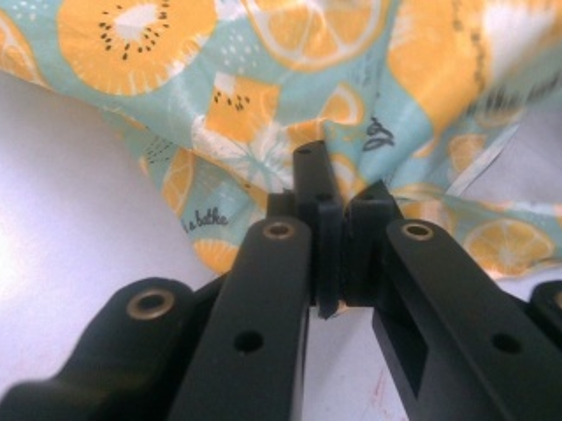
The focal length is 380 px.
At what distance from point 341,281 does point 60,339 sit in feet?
0.421

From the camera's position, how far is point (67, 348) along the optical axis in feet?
0.518

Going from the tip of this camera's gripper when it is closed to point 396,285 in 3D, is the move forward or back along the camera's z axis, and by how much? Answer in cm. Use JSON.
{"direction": "back", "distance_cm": 3.4}

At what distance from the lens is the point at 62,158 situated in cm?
18.8

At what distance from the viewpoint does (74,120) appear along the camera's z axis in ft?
0.645

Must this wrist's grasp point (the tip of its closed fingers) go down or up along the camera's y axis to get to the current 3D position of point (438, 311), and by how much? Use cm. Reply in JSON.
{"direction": "down", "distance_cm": 2.0}

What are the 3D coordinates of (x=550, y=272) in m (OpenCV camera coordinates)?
(0.158, 0.037, 0.214)

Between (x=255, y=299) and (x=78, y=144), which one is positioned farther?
(x=78, y=144)

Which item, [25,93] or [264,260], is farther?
[25,93]

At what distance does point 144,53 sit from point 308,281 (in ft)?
0.339

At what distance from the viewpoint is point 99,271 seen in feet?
0.563

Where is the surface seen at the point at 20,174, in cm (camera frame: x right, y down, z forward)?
(-12.0, -1.7, 18.1)

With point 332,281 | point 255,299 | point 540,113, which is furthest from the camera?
point 540,113

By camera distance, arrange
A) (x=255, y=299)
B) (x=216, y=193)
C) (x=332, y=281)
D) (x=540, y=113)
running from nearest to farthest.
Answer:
(x=255, y=299) → (x=332, y=281) → (x=216, y=193) → (x=540, y=113)

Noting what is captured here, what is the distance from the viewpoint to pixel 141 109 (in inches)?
5.23

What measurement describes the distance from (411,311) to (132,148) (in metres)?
0.160

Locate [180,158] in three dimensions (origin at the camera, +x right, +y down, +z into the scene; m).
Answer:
(-0.044, -0.023, 0.168)

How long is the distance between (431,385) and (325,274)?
3.5 centimetres

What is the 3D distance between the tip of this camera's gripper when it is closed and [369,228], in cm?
2.3

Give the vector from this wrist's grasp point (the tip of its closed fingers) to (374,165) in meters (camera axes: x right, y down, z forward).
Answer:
(0.017, -0.008, 0.001)

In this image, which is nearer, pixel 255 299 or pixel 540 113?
pixel 255 299

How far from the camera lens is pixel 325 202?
8.8 cm

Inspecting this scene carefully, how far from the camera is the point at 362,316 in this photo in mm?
185

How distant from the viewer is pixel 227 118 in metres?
0.127

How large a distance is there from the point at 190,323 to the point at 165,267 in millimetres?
122

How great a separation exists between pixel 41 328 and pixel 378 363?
0.146m

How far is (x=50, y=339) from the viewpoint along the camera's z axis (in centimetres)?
15.8
